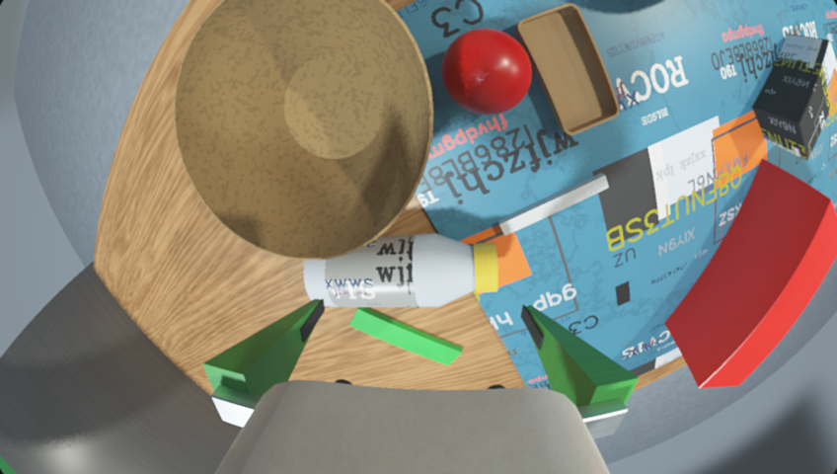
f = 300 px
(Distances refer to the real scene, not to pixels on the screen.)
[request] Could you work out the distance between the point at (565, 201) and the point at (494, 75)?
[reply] 95 millimeters.
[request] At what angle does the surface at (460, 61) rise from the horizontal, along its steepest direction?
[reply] 39 degrees.
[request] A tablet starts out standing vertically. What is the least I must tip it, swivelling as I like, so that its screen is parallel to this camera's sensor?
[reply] 59 degrees.
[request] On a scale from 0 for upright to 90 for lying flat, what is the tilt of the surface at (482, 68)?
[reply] 80 degrees.
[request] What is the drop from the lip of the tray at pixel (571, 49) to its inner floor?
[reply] 8 millimeters.
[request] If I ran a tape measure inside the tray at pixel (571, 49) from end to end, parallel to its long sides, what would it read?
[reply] 65 millimeters.
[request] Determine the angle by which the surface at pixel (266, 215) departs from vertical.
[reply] 23 degrees.
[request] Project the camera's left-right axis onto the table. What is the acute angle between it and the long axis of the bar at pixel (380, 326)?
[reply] 26 degrees.
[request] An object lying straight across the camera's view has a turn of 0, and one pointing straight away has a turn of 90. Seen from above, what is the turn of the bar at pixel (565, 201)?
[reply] 32 degrees.
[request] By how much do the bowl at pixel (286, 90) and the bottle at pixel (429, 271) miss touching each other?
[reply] 31 millimeters.
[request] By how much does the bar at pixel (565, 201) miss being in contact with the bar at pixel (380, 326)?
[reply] 116 millimeters.
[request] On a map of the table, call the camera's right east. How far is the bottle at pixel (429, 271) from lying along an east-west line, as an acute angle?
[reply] 8 degrees.
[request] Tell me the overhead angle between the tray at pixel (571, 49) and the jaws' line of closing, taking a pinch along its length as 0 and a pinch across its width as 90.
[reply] 60 degrees.
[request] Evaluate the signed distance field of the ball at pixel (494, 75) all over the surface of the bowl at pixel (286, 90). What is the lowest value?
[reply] 17 millimeters.
